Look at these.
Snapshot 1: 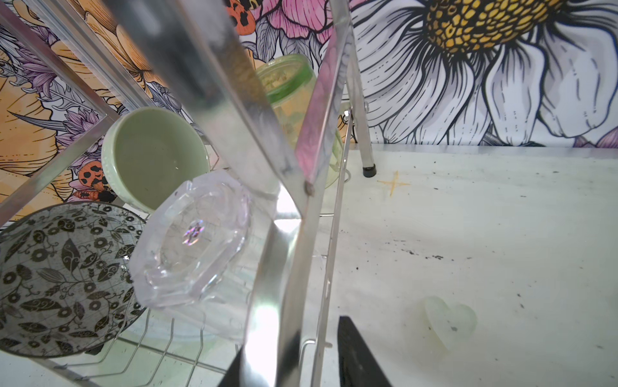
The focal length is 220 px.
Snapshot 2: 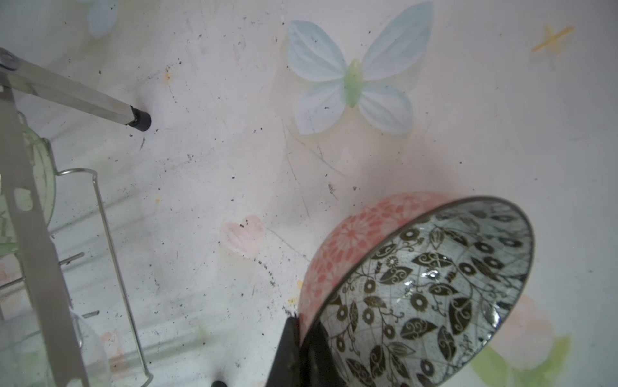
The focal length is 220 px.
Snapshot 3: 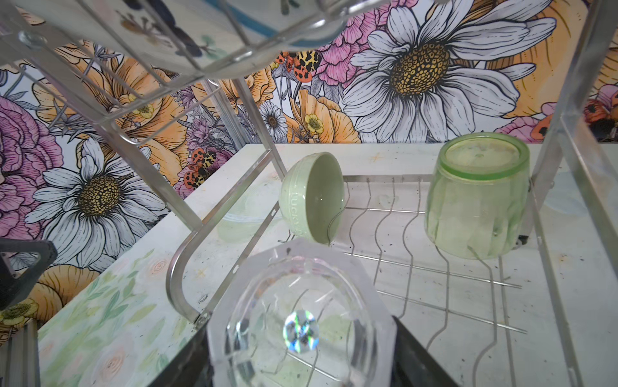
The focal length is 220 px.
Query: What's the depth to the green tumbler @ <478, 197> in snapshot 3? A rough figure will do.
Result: roughly 7 in
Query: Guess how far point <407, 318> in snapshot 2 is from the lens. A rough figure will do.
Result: roughly 5 in
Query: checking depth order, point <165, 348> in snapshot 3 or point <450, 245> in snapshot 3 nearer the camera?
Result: point <450, 245> in snapshot 3
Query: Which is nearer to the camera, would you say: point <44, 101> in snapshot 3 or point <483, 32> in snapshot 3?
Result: point <483, 32> in snapshot 3
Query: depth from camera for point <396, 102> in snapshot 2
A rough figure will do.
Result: roughly 6 in
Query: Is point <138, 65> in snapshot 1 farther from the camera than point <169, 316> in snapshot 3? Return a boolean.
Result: true
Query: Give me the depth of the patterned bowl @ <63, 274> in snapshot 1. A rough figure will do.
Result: roughly 8 in
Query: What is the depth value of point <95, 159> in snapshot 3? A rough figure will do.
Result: roughly 22 in
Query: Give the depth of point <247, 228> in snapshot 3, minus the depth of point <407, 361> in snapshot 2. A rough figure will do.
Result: 13 in
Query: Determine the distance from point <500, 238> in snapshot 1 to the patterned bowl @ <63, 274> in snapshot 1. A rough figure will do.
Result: roughly 16 in
